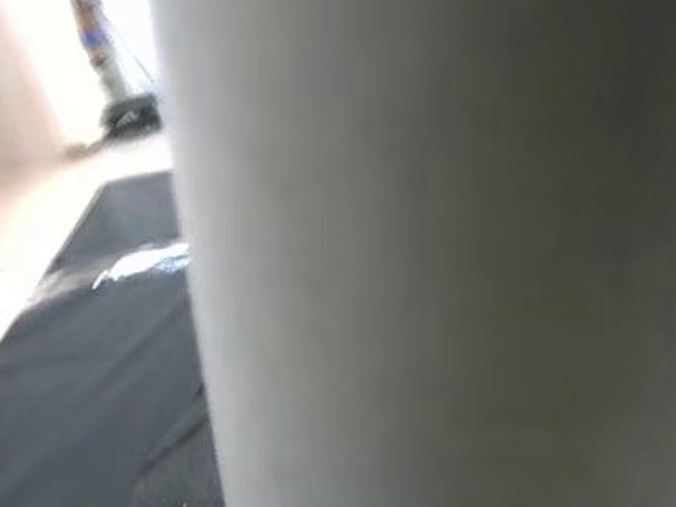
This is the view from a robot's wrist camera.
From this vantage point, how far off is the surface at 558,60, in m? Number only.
0.038
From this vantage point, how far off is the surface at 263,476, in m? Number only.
0.059
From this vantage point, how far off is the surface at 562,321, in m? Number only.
0.044
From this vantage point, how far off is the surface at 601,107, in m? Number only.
0.039
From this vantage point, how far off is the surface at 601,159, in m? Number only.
0.040
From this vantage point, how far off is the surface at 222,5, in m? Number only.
0.044
